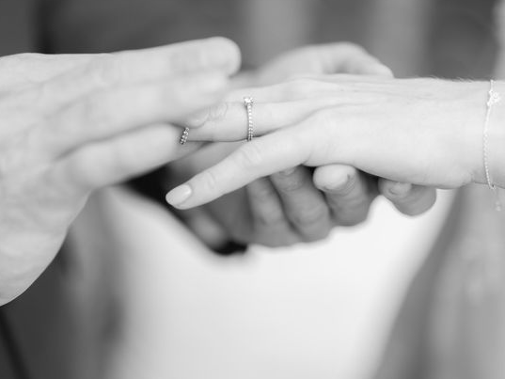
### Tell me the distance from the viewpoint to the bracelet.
Approximately 46.9 centimetres.

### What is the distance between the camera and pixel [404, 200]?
Approximately 48.4 centimetres.

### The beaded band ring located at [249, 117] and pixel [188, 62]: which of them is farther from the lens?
The beaded band ring located at [249, 117].

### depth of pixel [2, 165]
Approximately 39.8 centimetres.

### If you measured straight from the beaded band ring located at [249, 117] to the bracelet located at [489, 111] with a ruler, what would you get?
Approximately 10.8 centimetres.

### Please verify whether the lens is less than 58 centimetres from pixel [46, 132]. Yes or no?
Yes.

